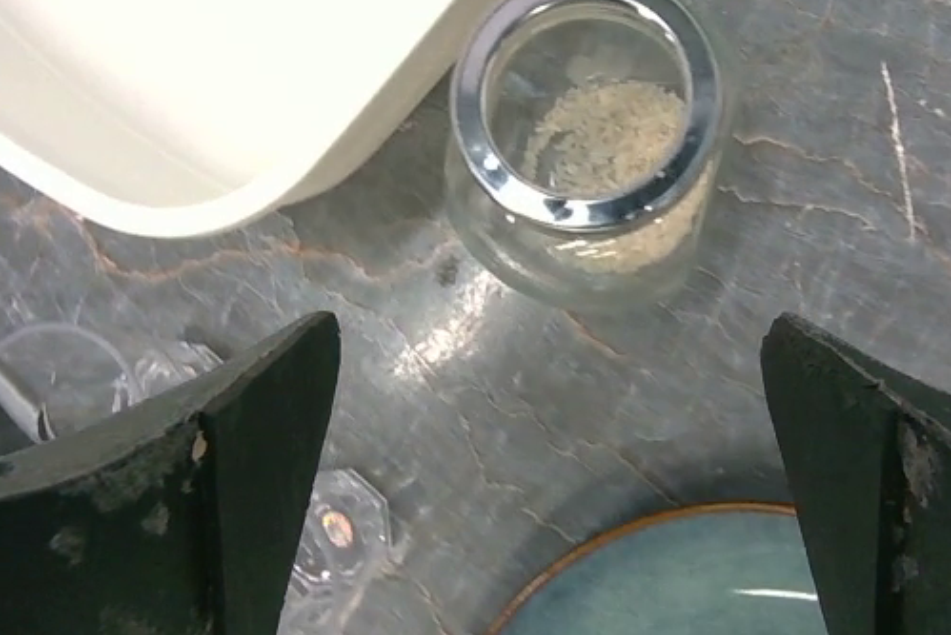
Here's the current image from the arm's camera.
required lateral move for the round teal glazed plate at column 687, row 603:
Right
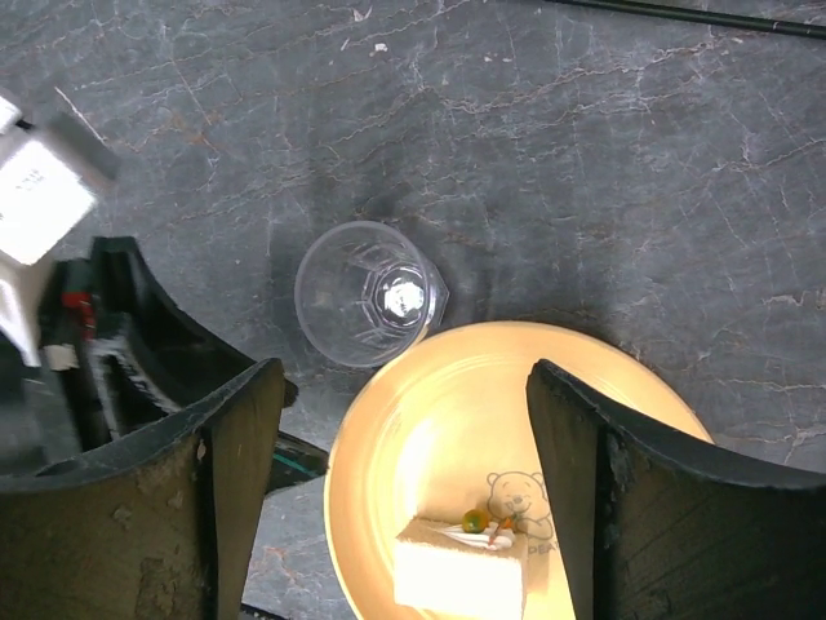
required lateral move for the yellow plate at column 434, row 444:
Right
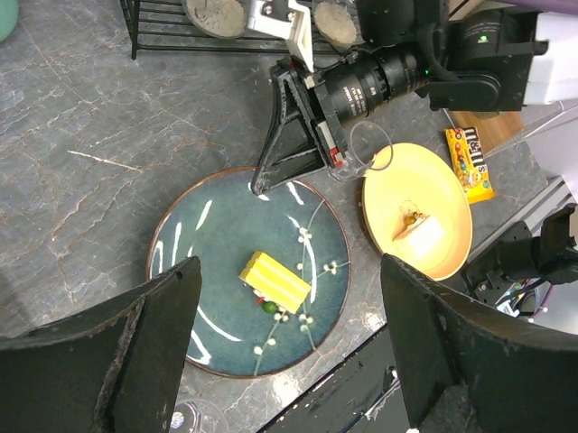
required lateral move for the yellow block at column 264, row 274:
Left
